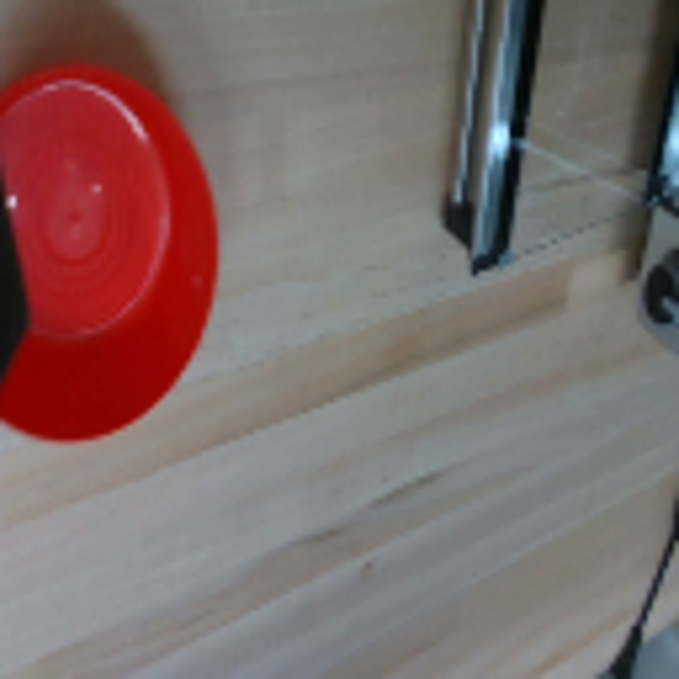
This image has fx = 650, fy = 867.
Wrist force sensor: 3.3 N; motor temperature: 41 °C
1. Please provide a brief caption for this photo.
Red dish on a wooden surface
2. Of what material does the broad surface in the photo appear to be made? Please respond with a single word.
Wood
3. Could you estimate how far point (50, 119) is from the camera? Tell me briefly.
About 29.8 centimetres from the camera.
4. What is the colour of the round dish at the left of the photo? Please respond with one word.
Red
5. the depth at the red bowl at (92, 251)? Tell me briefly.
Roughly 32.9 centimetres from the viewpoint.
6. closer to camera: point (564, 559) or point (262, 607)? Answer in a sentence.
I'd say point (262, 607).
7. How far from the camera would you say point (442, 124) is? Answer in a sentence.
I'd estimate 39.4 centimetres.
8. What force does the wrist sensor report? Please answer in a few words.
3.3 N
